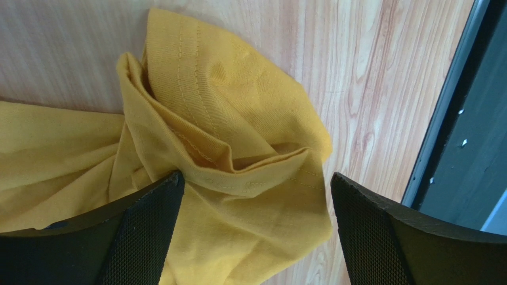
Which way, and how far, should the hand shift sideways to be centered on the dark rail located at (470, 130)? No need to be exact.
Right by 18 cm.
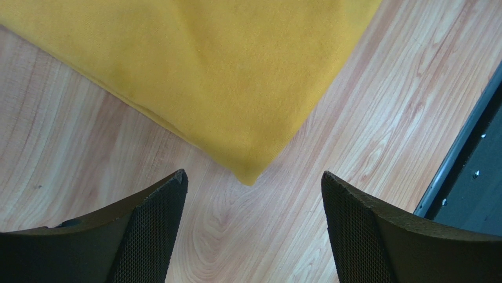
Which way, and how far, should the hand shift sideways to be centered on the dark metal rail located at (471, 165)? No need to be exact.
Right by 21 cm.
